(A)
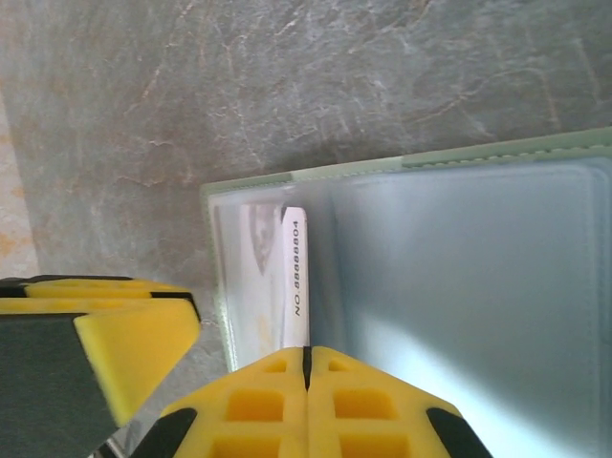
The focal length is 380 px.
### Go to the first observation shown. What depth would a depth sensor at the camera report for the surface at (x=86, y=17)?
It's 0.224 meters away.

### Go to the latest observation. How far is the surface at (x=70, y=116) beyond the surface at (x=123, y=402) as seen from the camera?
0.169 meters farther.

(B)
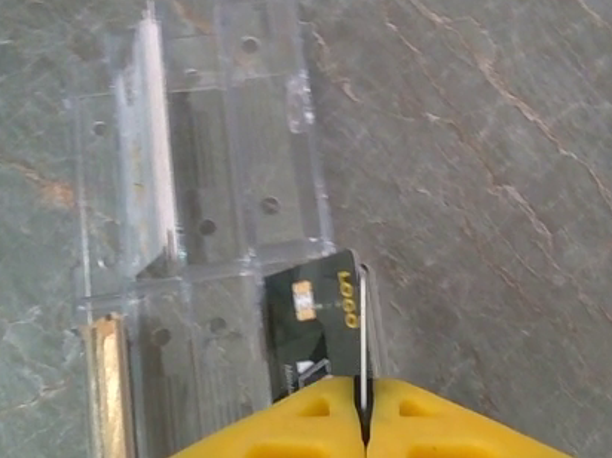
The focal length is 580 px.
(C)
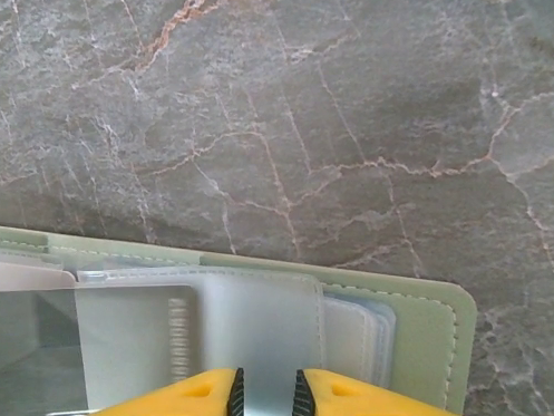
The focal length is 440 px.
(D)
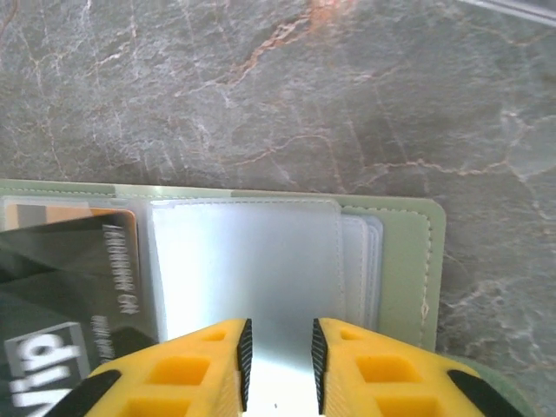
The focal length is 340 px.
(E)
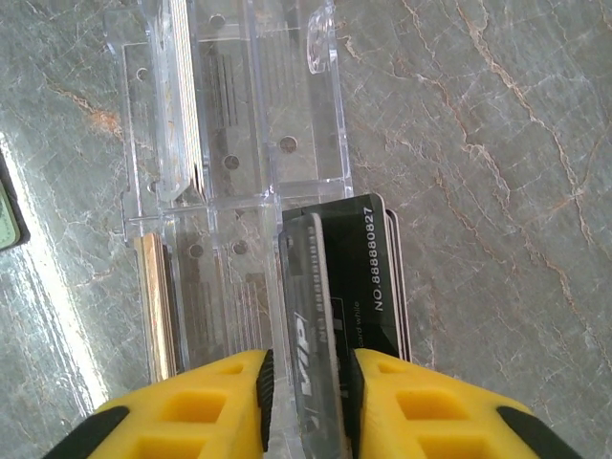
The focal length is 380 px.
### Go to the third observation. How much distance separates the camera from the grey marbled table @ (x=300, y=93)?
The depth is 0.089 meters.

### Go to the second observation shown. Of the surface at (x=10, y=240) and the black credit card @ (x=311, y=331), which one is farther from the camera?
That's the surface at (x=10, y=240).

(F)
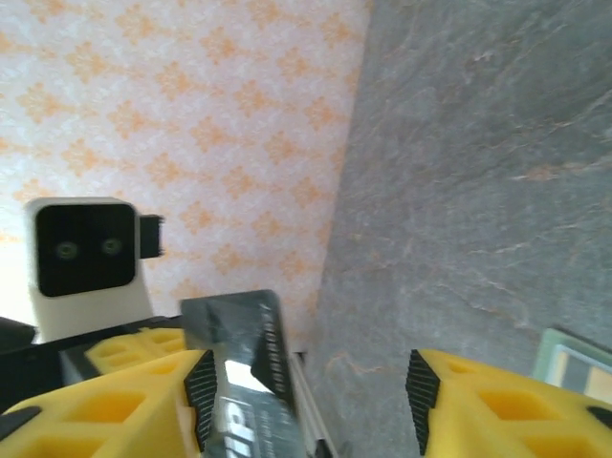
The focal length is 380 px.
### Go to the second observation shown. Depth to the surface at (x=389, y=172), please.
The surface at (x=389, y=172) sits about 0.276 meters away.

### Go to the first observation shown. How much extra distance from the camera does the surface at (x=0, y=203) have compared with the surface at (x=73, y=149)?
Roughly 0.195 meters.

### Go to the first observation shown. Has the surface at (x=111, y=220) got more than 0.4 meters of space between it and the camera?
No

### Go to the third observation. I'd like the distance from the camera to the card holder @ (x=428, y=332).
0.084 meters or so.

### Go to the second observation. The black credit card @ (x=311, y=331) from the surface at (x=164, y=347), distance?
The distance is about 0.112 meters.

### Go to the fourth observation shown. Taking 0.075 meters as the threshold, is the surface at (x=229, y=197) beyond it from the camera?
Yes

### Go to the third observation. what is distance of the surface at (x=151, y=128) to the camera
Roughly 0.100 meters from the viewpoint.

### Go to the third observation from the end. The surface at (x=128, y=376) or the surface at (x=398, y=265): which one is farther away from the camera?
Looks like the surface at (x=398, y=265).

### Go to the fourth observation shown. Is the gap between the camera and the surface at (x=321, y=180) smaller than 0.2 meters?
Yes

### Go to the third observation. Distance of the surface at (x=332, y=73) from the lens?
0.086 meters.

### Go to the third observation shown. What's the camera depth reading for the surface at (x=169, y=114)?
Its depth is about 0.098 meters.

